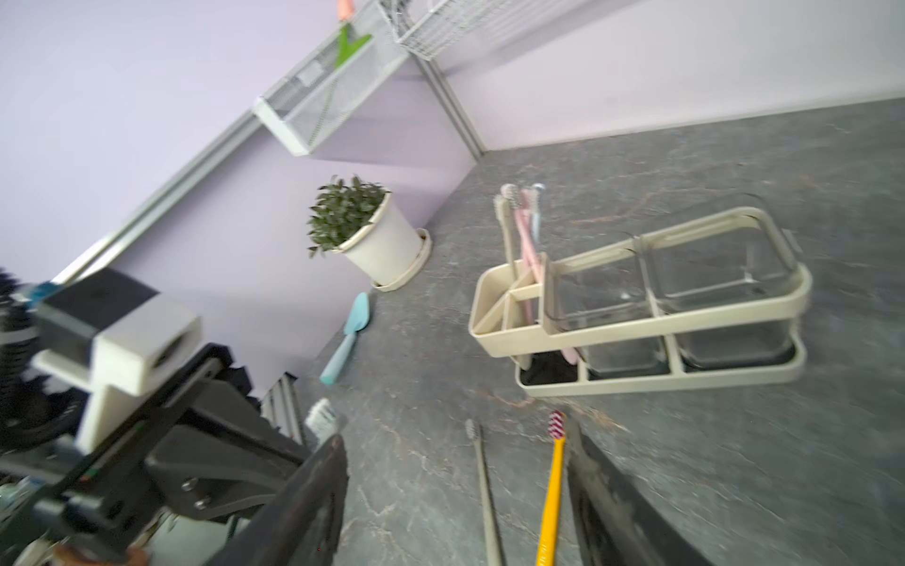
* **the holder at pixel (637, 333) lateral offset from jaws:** Right by 0.130 metres.
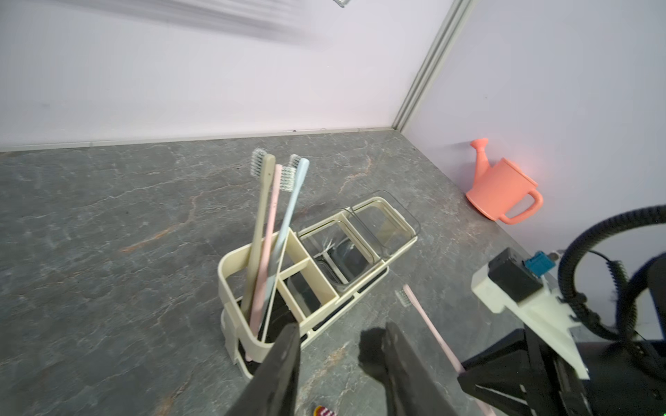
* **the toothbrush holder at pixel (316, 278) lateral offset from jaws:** Left by 0.018 metres.
